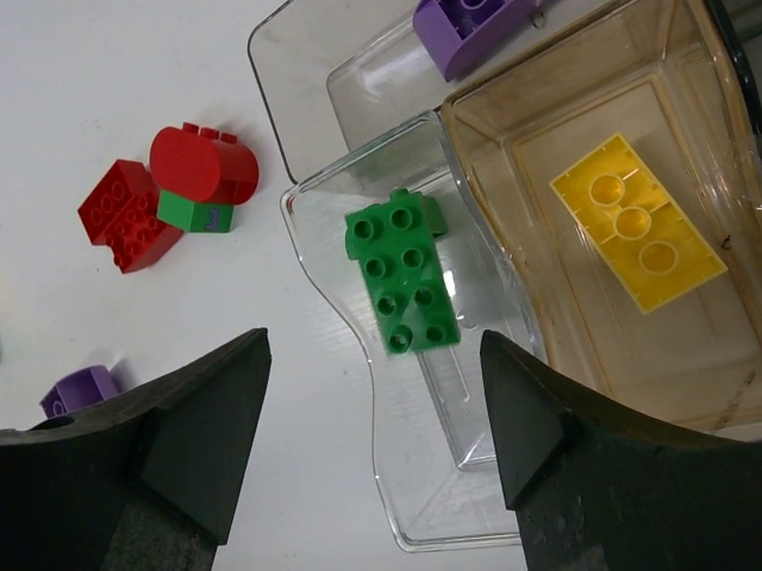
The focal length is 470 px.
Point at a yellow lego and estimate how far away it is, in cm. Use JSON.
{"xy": [636, 225], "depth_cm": 17.5}
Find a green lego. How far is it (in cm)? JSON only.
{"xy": [186, 214], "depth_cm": 27.9}
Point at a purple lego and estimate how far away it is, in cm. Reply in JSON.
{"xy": [91, 386], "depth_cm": 35.0}
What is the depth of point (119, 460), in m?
0.070
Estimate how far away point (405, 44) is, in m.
0.238
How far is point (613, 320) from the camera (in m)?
0.204
